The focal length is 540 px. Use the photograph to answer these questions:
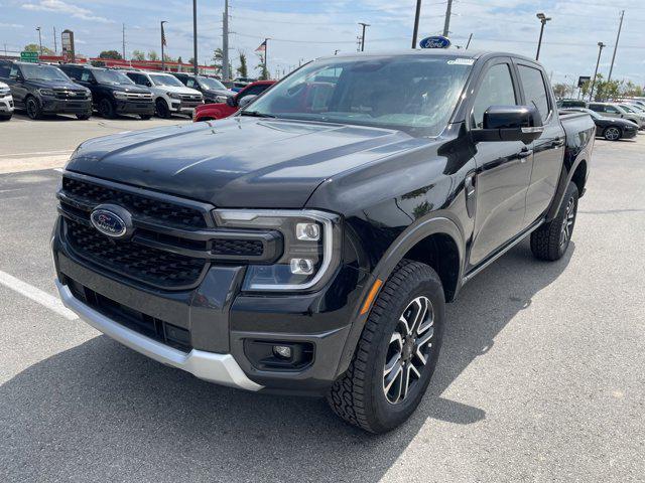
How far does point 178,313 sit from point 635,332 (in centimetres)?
328

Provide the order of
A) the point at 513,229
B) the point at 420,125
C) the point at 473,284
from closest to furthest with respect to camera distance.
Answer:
the point at 420,125, the point at 513,229, the point at 473,284

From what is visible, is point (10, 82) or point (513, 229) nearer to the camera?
point (513, 229)

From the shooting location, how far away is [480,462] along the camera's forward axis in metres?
2.40

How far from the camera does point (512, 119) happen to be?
9.41 ft

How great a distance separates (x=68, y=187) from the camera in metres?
2.62

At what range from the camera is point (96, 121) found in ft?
61.7

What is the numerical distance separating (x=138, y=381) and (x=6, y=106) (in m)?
16.1

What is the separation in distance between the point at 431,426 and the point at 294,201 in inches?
55.3

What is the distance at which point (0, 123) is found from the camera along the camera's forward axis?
16188mm

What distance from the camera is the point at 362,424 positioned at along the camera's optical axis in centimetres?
238

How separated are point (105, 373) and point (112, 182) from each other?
48.5 inches

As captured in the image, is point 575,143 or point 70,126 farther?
point 70,126

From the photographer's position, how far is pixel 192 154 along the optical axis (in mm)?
2395

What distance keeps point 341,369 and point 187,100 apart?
20.4m

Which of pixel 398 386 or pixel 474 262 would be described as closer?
pixel 398 386

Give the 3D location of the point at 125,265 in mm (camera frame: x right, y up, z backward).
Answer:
(-852, -102, -2328)

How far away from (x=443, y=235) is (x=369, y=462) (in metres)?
1.16

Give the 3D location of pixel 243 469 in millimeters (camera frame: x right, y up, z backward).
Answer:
(-341, -983, -2318)

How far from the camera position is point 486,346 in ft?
11.6

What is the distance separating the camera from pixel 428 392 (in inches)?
116

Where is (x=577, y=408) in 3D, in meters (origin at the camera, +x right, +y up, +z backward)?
(1.35, -0.88, -2.85)

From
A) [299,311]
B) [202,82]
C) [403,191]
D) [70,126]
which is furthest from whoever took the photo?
[202,82]
